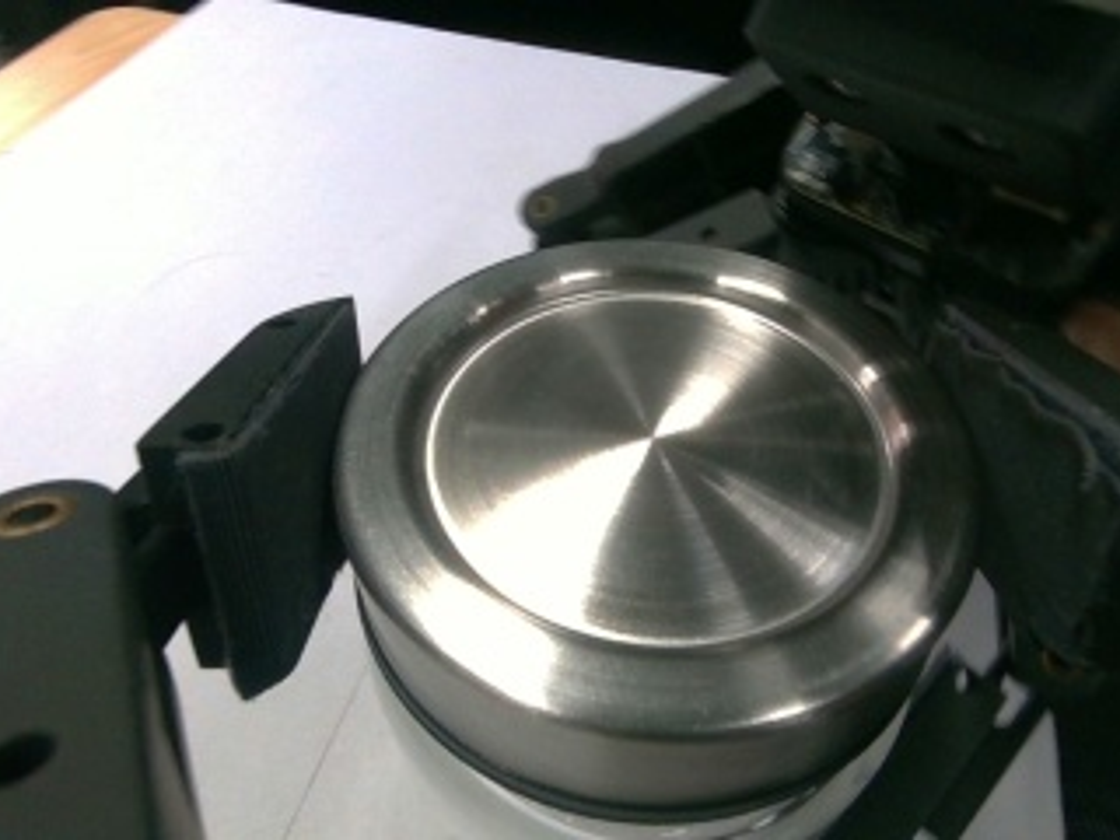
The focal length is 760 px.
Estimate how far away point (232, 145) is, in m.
0.39
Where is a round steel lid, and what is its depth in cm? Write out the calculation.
Pixel: (652, 502)
Opposite edges: (344, 528), (967, 528)
Span in pixels = 967 - 344 = 623 px
Real span ≈ 6.6 cm
Distance = focal length * real span / span in pixels = 760 * 6.6 / 623 = 8.1 cm
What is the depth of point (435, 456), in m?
0.09
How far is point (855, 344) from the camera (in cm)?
9.4
